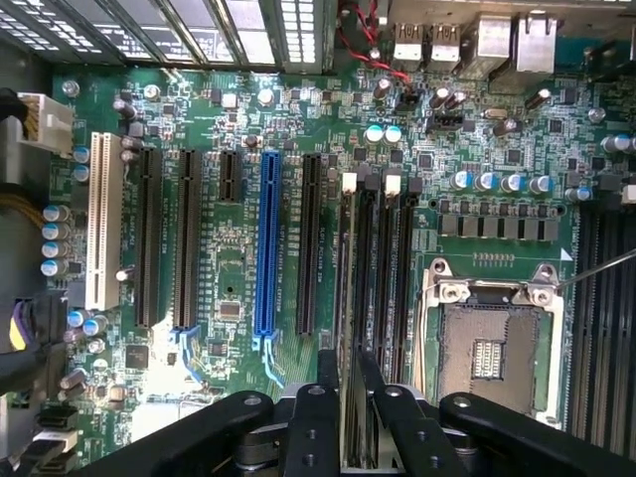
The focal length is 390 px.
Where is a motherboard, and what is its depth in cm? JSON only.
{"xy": [261, 221], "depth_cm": 19.5}
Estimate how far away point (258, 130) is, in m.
0.20
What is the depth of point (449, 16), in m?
0.17
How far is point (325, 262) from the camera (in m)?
0.20
